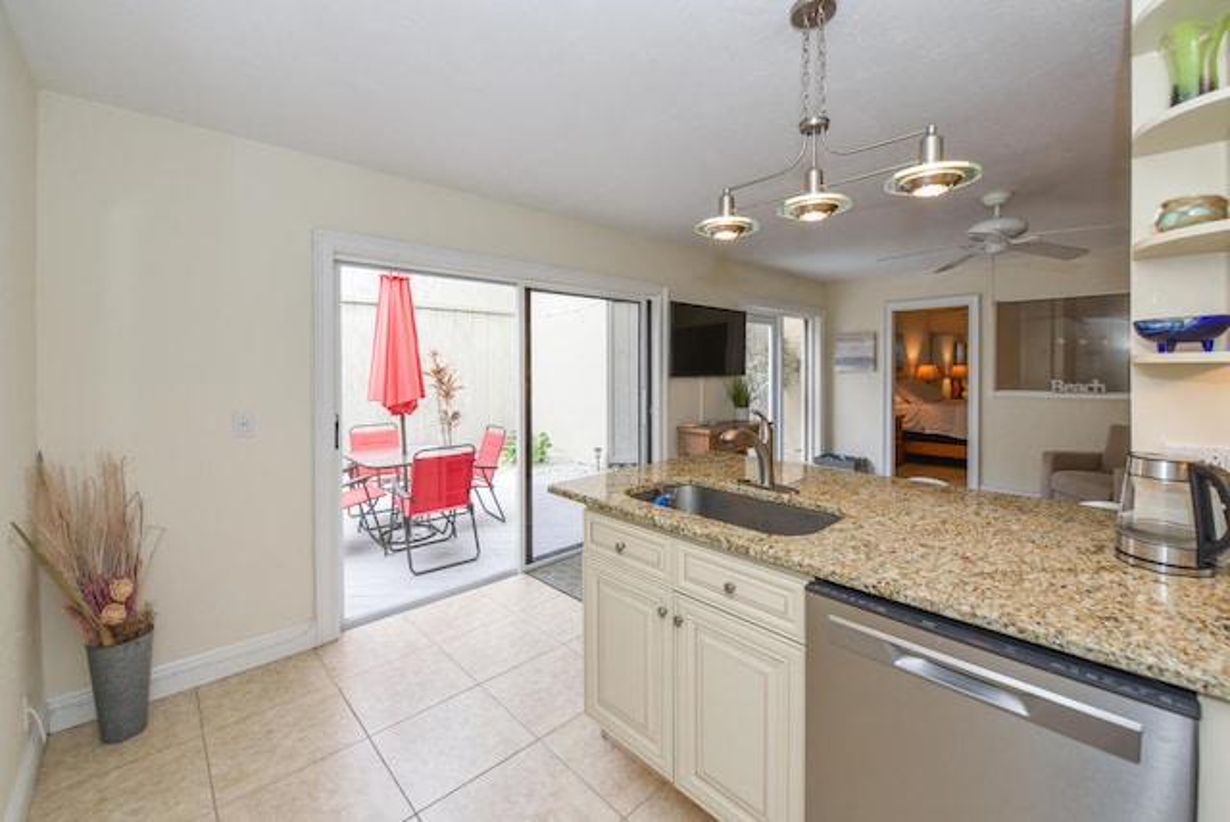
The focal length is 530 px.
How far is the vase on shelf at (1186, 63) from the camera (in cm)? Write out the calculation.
Endpoints: (1179, 23), (1195, 97)
Real size ≈ 17.4 cm
Size in pixels = √((1195 - 1179)² + (97 - 23)²) = 76 px
Depth = focal length · real size / size in pixels = 530 · 17.4 / 76 = 121.3 cm
